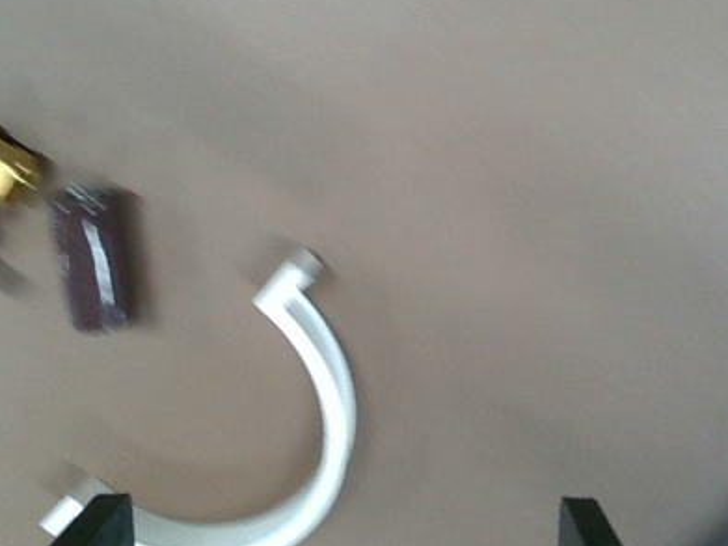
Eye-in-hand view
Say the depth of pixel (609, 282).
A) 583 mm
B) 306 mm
B
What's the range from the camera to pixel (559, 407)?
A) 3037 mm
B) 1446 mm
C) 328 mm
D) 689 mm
C
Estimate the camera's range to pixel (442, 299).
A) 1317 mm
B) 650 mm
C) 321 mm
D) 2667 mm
C
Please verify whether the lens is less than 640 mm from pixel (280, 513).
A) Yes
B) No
A
